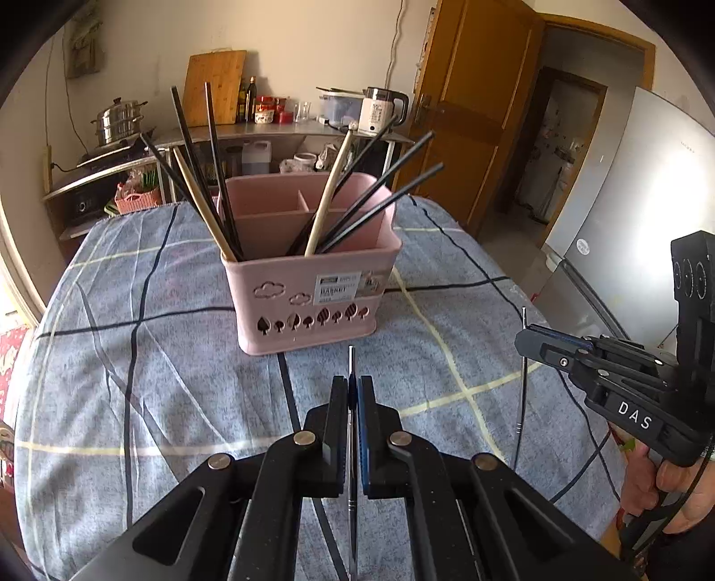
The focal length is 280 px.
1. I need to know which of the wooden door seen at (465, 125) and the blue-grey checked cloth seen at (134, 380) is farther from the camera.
The wooden door.
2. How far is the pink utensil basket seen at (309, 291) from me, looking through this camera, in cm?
22.5 centimetres.
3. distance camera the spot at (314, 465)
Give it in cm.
7.3 centimetres.
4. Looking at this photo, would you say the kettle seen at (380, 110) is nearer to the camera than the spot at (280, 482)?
Nope.
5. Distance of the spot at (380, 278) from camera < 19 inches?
Yep.
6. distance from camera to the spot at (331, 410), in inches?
3.7 inches.
